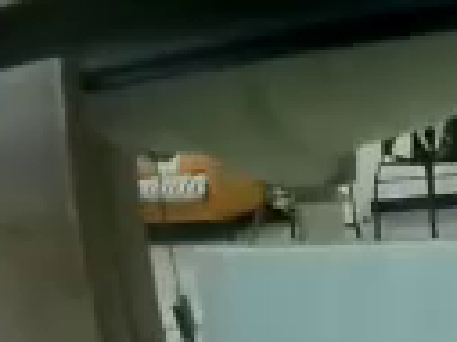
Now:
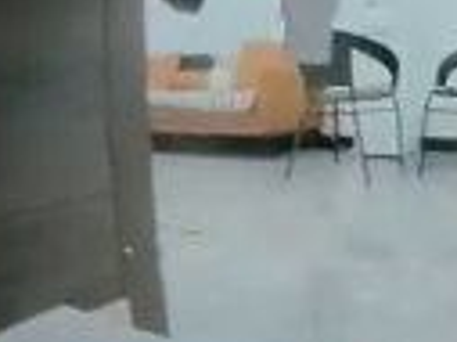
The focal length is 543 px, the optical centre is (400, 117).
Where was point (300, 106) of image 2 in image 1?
[256, 191]
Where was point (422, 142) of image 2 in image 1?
[375, 205]
